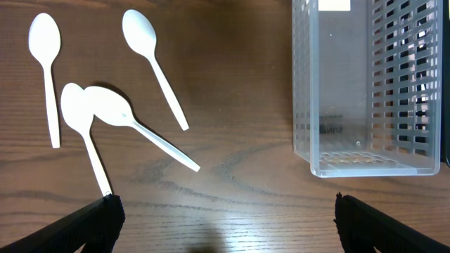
- remaining end effector advance to the white spoon near <44, 38>? Tell me briefly.
- Close to 230 mm.
- Check: the white spoon near <44, 38> lies to the left of the end effector? Answer yes or no.
- yes
